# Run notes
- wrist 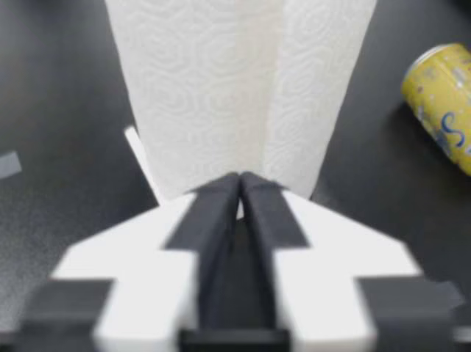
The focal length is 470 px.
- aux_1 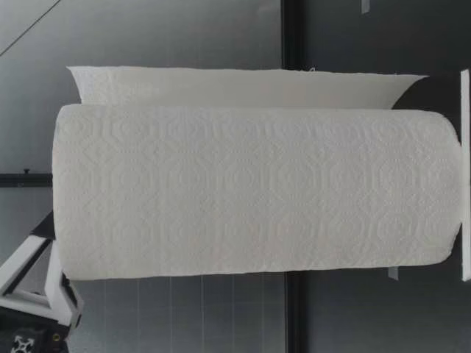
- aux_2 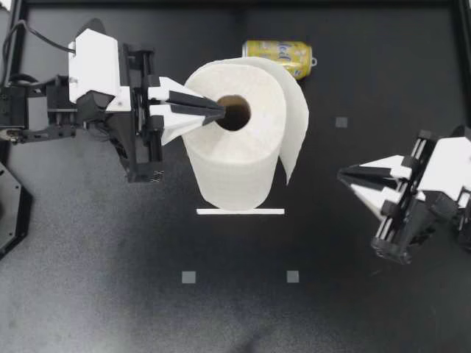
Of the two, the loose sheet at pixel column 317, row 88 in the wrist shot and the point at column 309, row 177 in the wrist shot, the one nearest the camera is the loose sheet at pixel column 317, row 88 in the wrist shot.
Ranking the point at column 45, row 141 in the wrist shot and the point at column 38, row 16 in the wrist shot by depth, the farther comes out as the point at column 38, row 16 in the wrist shot.
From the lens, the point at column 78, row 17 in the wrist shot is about 51.4 centimetres away.
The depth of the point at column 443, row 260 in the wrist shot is 37.0 centimetres.
